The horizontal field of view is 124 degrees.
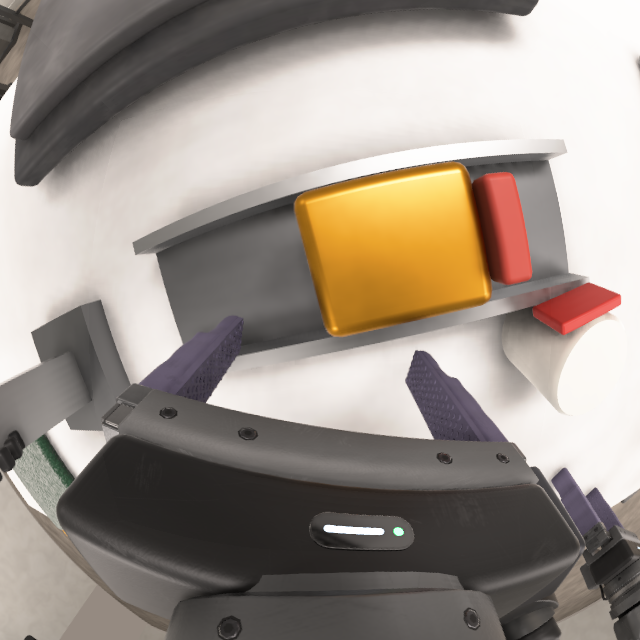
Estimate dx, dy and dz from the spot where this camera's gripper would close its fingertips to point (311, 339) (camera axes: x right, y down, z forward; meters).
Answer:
(-0.010, -0.008, 0.003)

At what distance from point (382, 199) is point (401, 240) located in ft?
0.07

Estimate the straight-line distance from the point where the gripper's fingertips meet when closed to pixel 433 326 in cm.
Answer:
6.8

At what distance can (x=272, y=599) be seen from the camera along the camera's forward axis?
0.082 ft

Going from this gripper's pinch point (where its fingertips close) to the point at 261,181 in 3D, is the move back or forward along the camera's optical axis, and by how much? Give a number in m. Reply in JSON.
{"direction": "forward", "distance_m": 0.023}

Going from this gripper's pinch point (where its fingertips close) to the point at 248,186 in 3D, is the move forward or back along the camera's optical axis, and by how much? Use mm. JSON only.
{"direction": "forward", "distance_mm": 25}

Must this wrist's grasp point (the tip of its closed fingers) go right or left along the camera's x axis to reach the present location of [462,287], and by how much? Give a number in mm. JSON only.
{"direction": "right", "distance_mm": 63}

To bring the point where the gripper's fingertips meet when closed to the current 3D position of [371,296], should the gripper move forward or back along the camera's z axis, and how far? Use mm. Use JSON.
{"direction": "back", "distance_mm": 49}

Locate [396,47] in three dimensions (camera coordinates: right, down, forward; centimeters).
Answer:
(6.3, -22.6, 16.4)

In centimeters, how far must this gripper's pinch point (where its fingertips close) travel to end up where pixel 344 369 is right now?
5.8

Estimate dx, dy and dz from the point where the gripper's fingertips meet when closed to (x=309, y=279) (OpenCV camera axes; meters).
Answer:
(-0.012, -0.048, 0.016)

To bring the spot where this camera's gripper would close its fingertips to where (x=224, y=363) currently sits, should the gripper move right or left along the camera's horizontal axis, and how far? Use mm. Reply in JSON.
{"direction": "left", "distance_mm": 55}

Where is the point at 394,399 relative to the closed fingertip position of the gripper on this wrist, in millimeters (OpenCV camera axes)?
(58, 48, 54)

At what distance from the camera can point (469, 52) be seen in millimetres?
155

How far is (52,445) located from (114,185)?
1.591 ft

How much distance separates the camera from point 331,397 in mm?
245

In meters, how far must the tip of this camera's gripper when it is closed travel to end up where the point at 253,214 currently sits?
0.11

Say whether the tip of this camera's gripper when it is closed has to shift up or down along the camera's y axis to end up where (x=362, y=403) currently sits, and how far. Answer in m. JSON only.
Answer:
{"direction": "down", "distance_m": 0.051}

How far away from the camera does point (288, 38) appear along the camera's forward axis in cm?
17.1

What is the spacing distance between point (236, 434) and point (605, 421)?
40.5cm
